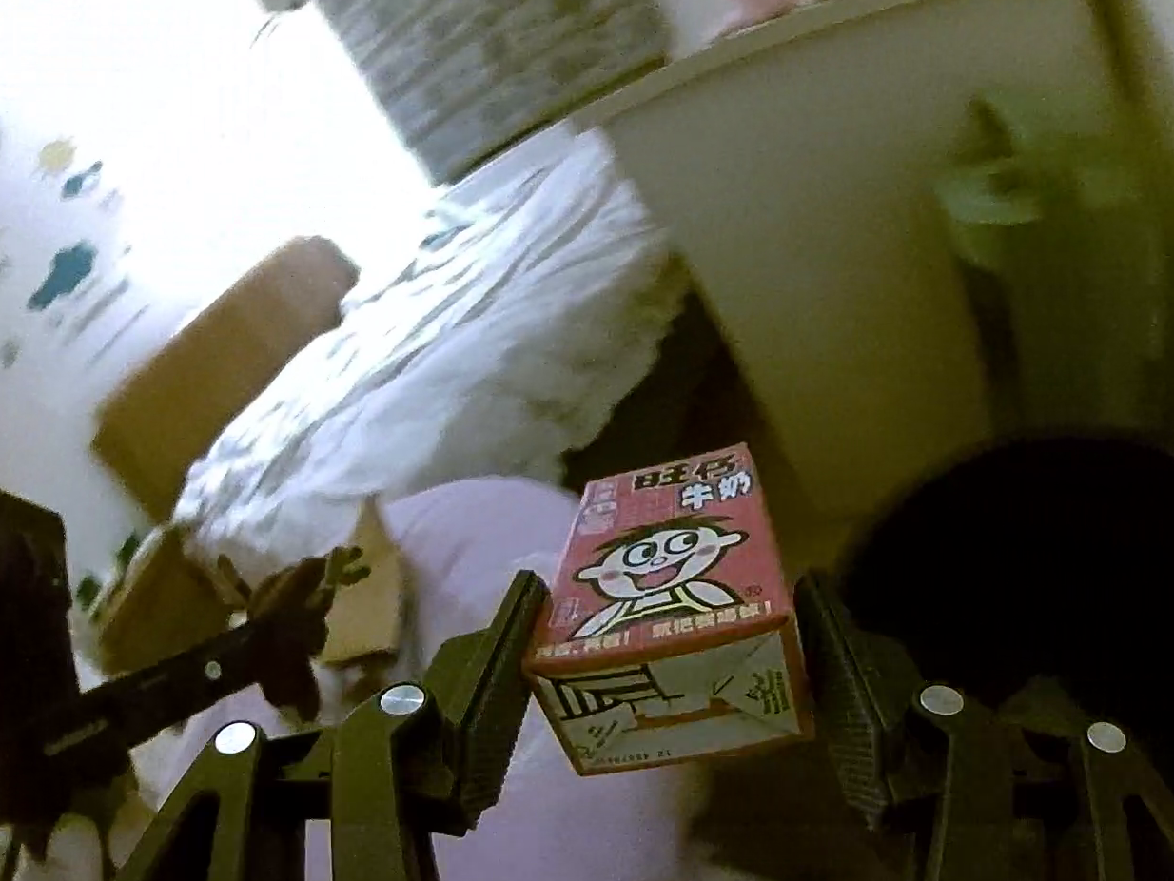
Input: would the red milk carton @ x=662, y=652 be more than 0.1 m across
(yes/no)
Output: No
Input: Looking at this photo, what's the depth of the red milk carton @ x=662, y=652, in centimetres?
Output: Around 9.5 cm
